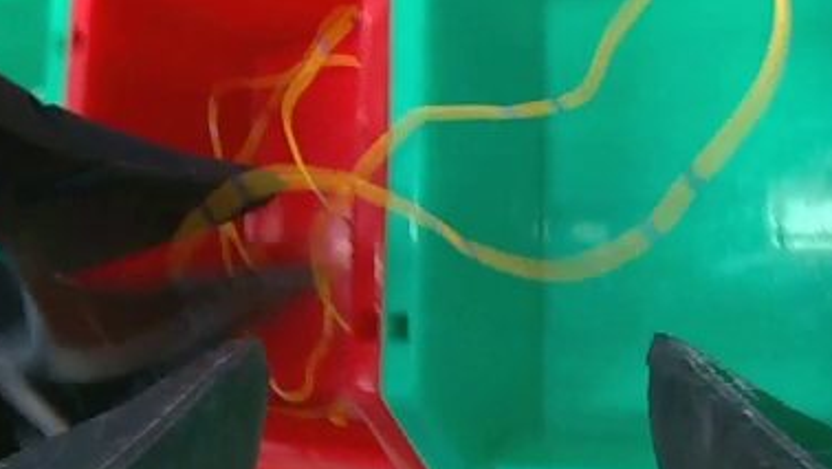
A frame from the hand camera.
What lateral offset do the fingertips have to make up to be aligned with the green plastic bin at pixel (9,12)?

left 0.157 meters

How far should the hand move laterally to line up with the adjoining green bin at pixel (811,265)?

right 0.097 meters

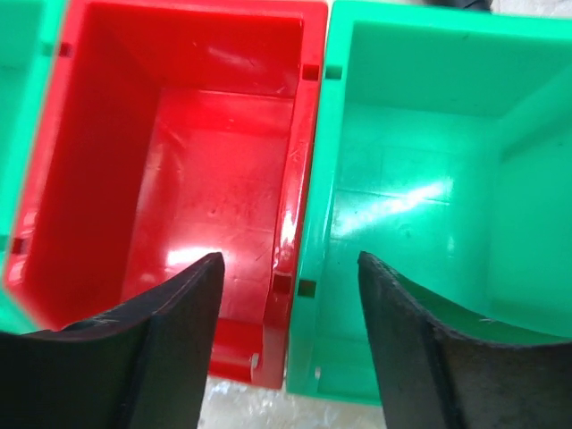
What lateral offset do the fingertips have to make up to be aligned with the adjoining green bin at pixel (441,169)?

right 0.093 meters

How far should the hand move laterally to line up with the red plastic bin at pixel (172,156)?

left 0.077 meters

